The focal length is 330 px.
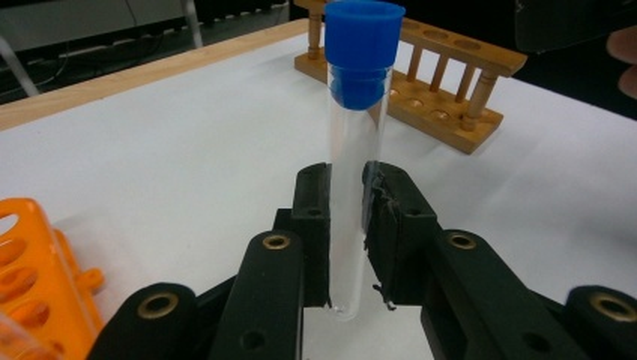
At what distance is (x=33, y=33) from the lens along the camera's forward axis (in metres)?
1.277

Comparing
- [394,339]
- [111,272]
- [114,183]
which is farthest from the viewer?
[114,183]

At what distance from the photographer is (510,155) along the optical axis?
0.307 m

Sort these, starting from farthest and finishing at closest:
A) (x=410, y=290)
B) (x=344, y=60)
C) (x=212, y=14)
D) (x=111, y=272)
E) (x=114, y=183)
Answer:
(x=212, y=14)
(x=114, y=183)
(x=111, y=272)
(x=410, y=290)
(x=344, y=60)

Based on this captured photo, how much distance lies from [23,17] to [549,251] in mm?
1758

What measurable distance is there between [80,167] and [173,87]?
14.1 centimetres

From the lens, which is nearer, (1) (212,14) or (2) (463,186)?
(2) (463,186)

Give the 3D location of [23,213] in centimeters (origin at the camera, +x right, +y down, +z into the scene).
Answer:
(-16.2, 1.8, 17.7)

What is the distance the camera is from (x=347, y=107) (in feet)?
0.216

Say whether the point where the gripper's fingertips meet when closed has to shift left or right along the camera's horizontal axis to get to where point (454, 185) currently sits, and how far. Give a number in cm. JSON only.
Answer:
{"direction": "right", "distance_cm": 10.5}

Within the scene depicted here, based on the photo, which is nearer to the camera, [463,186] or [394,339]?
[394,339]

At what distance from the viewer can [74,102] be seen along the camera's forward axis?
1.244 ft

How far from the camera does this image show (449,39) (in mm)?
286

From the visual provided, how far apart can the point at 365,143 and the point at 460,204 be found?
8.54 inches

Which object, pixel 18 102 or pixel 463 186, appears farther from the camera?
pixel 18 102

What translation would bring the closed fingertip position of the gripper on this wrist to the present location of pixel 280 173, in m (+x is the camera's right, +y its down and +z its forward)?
(-0.042, -0.014, 0.164)

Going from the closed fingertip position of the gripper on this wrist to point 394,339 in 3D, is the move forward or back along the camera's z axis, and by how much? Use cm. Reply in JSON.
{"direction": "forward", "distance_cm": 7.0}

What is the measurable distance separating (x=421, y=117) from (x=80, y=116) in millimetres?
342

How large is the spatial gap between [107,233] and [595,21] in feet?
0.910

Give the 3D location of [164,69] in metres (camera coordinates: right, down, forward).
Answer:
(-0.211, -0.152, 0.444)

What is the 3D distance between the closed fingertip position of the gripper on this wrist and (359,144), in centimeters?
4.6

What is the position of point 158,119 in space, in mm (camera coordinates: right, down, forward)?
(-161, -62, 327)

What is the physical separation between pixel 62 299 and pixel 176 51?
6.559 ft

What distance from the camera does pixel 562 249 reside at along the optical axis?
23.2cm

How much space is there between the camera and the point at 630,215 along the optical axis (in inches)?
10.15

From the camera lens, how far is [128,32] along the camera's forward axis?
6.057 feet

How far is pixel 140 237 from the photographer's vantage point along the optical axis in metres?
0.225
